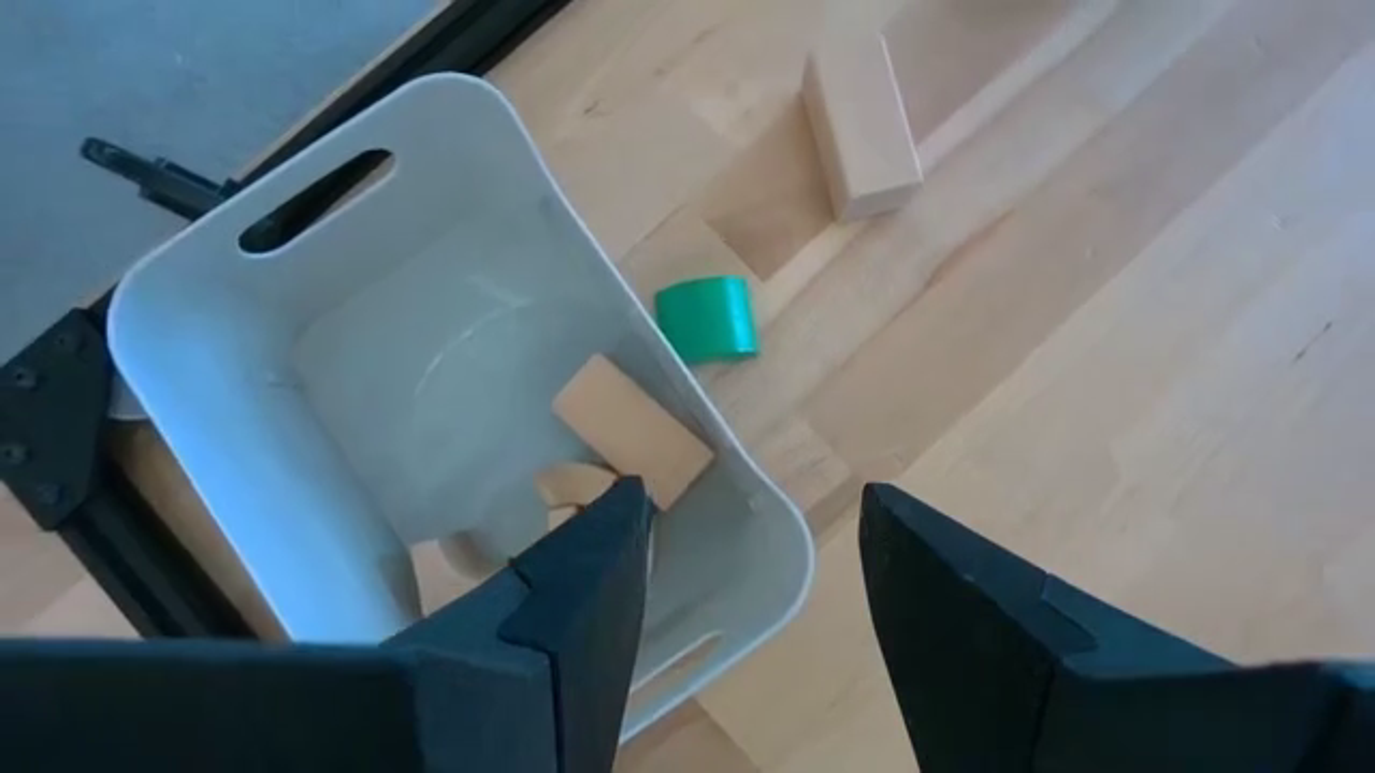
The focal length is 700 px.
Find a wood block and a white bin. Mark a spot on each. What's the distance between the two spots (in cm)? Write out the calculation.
Wood block: pixel (613, 415), depth ~ 26.4 cm
White bin: pixel (346, 363), depth ~ 28.1 cm
Difference across the image ~ 11.2 cm
Depth difference = 28.1 - 26.4 = 1.7 cm
Straight-line distance = sqrt(difference across the image**2 + depth difference**2) = sqrt(11.2**2 + 1.7**2) = 11.3 cm
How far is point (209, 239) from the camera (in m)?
0.215
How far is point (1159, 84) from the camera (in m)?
0.294
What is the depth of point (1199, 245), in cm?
28.6
